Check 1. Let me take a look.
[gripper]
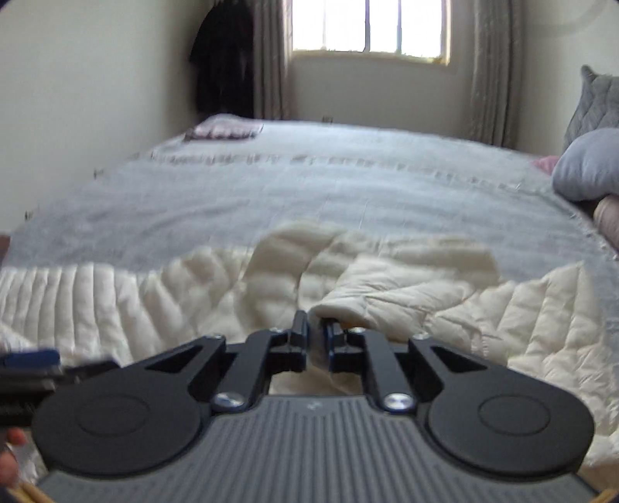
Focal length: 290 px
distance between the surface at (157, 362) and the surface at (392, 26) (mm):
2686
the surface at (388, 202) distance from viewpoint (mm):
538
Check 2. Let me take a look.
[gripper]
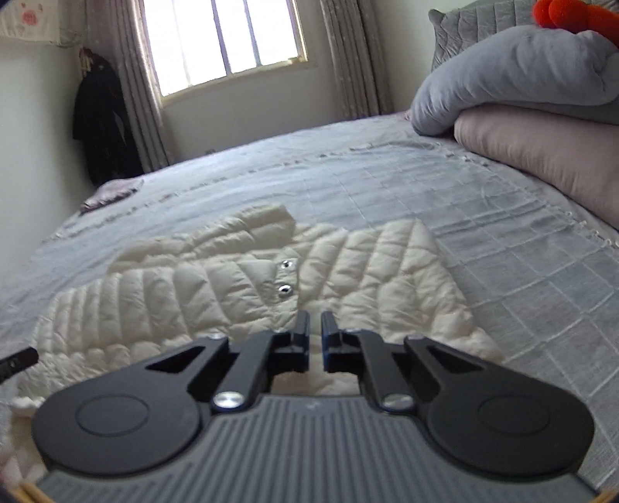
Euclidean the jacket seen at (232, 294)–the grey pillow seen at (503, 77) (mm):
602
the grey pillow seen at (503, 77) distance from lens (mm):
397
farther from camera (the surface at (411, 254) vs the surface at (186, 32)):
surface at (186, 32)
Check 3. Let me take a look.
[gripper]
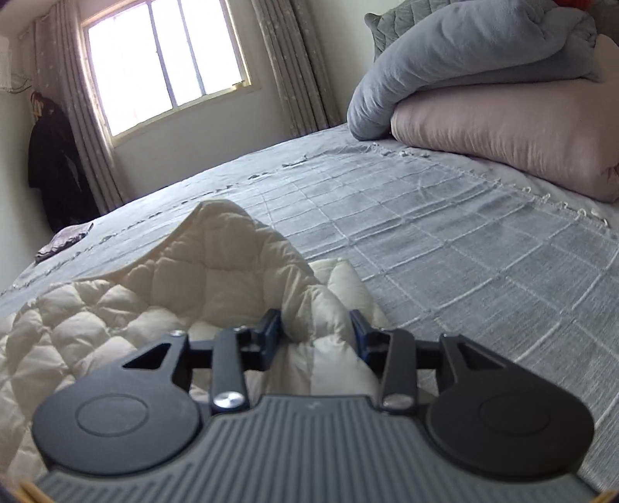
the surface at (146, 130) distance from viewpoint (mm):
1966
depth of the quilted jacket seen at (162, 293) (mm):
173
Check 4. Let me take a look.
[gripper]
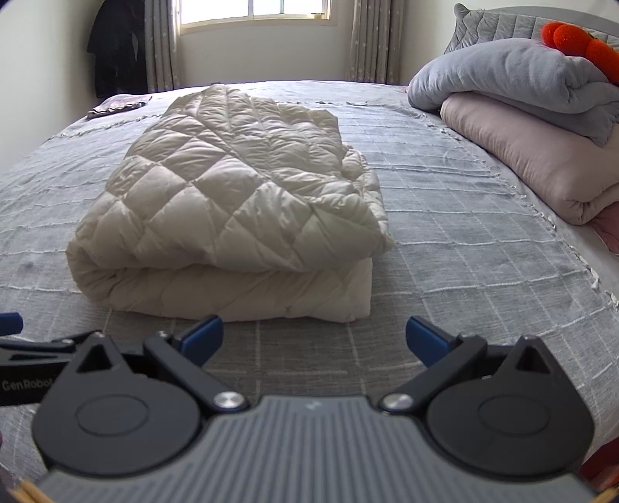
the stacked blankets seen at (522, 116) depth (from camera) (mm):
471
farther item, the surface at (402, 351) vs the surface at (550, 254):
surface at (550, 254)
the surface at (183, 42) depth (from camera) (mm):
1818
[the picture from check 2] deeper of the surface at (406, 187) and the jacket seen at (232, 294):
surface at (406, 187)
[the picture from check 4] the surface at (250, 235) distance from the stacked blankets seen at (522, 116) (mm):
659
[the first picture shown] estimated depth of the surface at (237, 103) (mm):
2043
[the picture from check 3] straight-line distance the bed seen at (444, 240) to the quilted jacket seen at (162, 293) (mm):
249
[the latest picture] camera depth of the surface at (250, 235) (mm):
176
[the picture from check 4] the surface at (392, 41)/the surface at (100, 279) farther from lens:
surface at (392, 41)
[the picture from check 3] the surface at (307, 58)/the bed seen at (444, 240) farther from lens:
surface at (307, 58)
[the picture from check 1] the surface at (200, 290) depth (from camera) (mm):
273
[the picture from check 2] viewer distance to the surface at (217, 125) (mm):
2192
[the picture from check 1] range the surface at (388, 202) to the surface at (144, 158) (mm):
794
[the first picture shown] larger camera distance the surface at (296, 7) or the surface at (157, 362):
surface at (296, 7)
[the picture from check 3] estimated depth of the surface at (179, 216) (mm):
632
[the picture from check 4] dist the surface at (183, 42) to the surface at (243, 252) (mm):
2655
